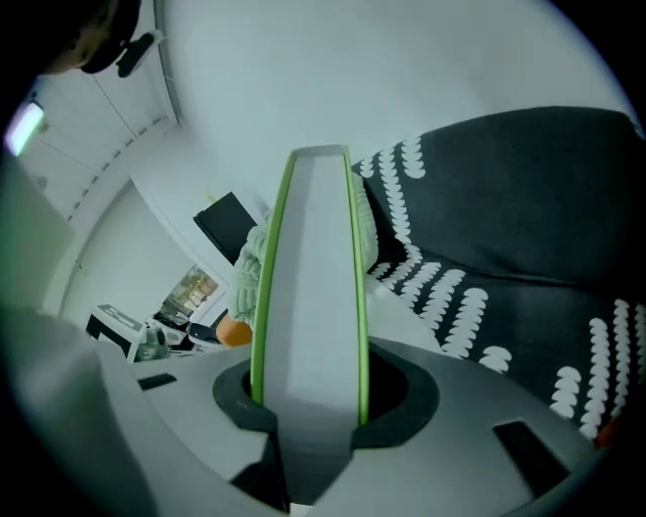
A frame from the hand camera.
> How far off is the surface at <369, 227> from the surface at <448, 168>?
8.1 in
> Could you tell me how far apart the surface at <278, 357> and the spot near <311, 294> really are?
1.5 in
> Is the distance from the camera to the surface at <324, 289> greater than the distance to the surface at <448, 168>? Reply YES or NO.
NO
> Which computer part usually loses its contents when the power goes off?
RAM
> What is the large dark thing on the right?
A sofa with a white leaf-like pattern
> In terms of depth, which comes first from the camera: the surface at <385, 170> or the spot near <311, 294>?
the spot near <311, 294>
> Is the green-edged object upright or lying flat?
It appears upright in the picture.
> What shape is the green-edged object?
It is long and flat, roughly like a rectangular slab.
